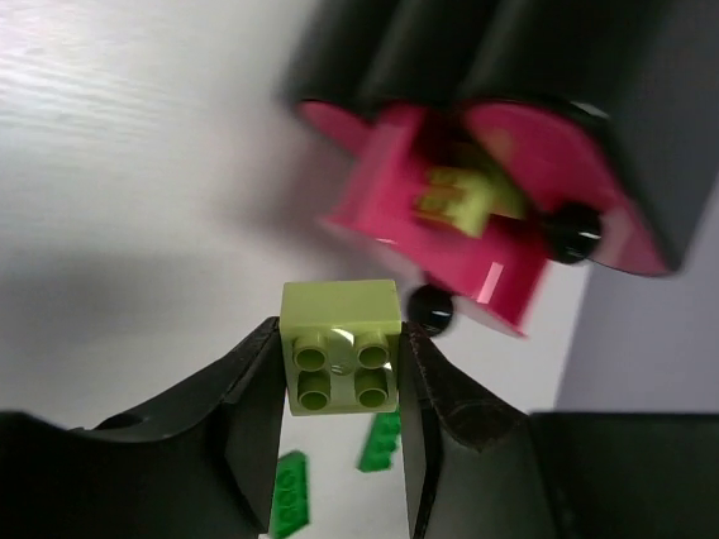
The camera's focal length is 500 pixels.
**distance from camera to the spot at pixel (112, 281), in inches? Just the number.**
9.9

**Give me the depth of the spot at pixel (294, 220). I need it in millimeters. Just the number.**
317

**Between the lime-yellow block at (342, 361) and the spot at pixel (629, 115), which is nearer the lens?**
lime-yellow block at (342, 361)

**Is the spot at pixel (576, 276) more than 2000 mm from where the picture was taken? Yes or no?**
no

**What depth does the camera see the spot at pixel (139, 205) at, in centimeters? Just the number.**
25.2

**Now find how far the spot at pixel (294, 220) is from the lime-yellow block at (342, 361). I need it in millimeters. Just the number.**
192

